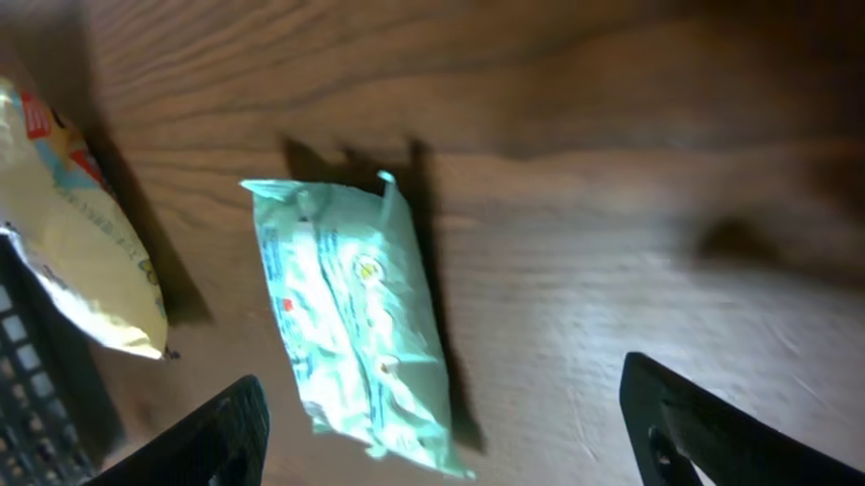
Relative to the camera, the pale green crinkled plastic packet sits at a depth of 0.145 m.
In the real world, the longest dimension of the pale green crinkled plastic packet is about 0.105 m.
